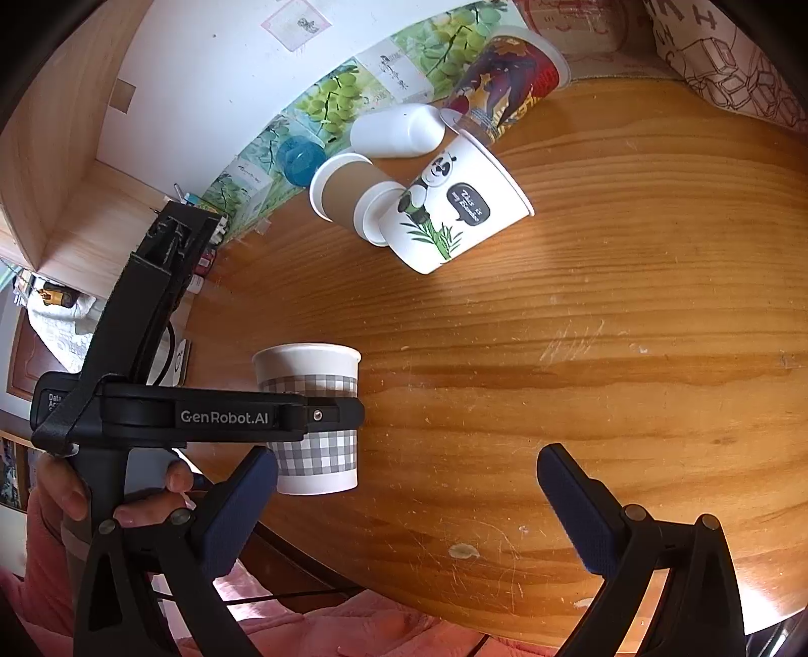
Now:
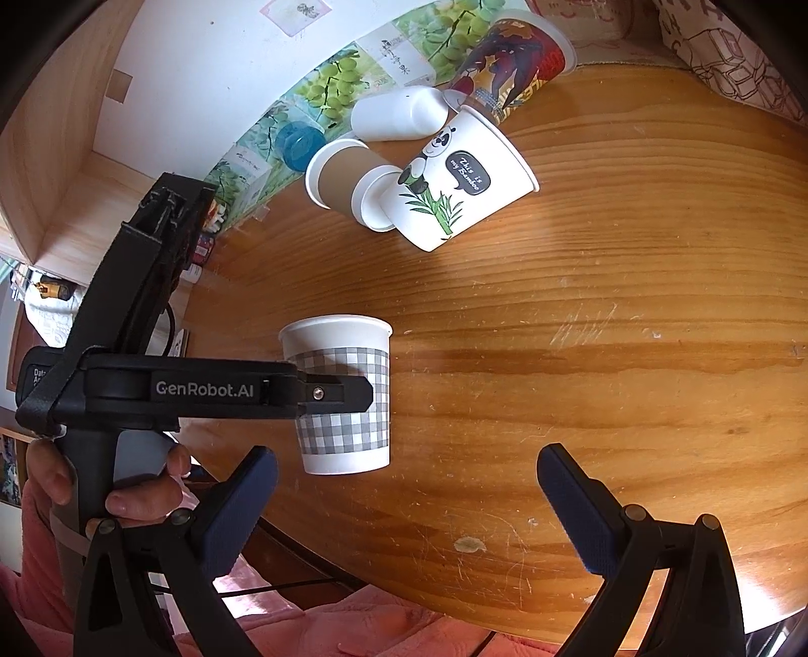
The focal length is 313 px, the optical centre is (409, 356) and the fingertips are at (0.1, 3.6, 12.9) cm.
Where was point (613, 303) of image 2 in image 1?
[601, 319]
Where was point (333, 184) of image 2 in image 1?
[335, 200]
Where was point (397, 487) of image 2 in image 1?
[395, 496]
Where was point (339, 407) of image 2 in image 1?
[334, 427]
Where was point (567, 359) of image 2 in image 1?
[557, 373]
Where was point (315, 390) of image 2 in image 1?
[315, 412]
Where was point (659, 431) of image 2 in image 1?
[646, 442]
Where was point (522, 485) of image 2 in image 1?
[514, 494]
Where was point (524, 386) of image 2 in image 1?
[516, 400]
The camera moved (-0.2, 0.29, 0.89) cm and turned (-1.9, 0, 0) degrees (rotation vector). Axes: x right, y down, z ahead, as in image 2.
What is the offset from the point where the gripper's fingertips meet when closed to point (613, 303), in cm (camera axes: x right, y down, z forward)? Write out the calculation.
In image 1: (601, 319)
Lens distortion: too large to triangulate
Depth: about 13.8 cm
Right of the camera: about 10.8 cm
Down from the camera: about -2.8 cm
Offset = (right, down, depth) - fingertips = (10.8, -2.8, 13.8) - (0.1, 3.6, 12.9) = (10.7, -6.4, 0.9) cm
Is that point where the fingertips would close? no
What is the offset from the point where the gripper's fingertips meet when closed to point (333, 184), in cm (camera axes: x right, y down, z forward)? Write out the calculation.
In image 1: (335, 200)
Lens distortion: too large to triangulate
Depth: about 21.1 cm
Right of the camera: about -5.9 cm
Down from the camera: about -13.3 cm
Offset = (right, down, depth) - fingertips = (-5.9, -13.3, 21.1) - (0.1, 3.6, 12.9) = (-6.0, -16.9, 8.2) cm
Is that point where the fingertips would close? no
